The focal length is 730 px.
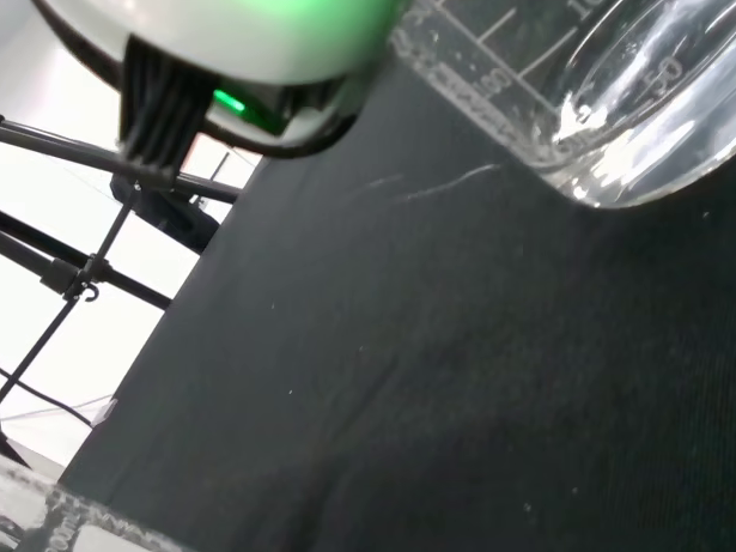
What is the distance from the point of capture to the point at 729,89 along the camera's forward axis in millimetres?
124

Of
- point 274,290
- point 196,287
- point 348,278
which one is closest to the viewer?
point 348,278

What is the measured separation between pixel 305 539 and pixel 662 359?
100 millimetres

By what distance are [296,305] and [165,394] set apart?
16.2 cm

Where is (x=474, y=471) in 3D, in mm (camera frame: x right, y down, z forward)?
(20, 36, 135)

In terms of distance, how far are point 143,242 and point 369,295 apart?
1959mm

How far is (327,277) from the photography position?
0.961 feet

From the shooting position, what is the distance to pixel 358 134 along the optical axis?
0.411m

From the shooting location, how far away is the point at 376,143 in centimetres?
36.2

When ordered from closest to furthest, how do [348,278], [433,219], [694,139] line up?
[694,139] < [433,219] < [348,278]

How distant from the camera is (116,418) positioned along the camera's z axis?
0.527 metres

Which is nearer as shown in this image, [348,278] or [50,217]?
[348,278]

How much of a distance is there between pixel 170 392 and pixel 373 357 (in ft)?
0.814

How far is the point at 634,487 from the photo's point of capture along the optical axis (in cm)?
10.2

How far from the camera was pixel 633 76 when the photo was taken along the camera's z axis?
0.128 m

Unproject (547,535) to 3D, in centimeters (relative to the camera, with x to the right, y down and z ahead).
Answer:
(2.7, 3.9, 11.0)

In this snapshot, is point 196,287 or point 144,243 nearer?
point 196,287

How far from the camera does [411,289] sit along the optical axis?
0.213 meters

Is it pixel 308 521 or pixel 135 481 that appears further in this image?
pixel 135 481

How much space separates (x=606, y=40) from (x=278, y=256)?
0.941 ft

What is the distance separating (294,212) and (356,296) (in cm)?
19.2

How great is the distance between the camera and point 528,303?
0.505ft

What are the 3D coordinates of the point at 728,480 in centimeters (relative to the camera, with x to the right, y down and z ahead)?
(4.4, 2.5, 9.1)
